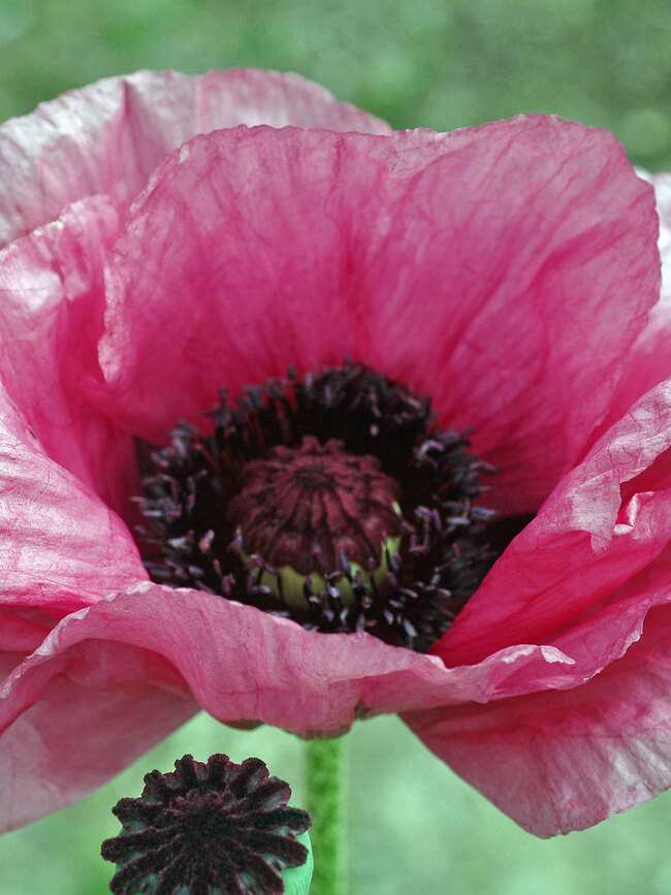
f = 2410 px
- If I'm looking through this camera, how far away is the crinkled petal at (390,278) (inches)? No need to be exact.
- ~14 in.
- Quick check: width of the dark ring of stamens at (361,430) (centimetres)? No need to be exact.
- ~5 cm.
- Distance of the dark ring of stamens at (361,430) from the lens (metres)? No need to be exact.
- ~0.37 m.
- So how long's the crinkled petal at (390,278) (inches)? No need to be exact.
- ~3 in.
